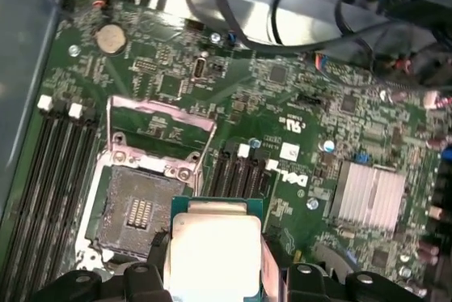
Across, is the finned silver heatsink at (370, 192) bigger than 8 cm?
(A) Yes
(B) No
B
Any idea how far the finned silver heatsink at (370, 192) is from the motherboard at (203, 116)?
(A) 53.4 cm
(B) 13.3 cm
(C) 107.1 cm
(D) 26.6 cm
B
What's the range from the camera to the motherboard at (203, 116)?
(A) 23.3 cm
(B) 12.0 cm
A
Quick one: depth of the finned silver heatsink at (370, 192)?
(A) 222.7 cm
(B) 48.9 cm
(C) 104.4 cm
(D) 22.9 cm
D
